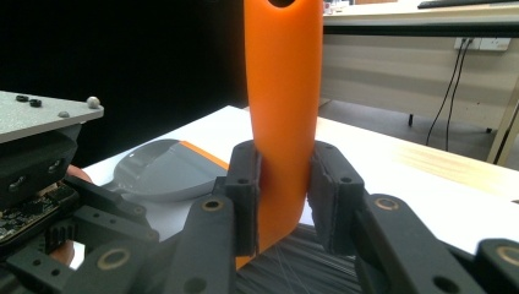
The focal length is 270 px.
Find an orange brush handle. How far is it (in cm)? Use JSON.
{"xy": [283, 30], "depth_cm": 7.3}
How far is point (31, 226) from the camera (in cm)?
13.0
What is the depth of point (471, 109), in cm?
117.2
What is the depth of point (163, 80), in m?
0.779
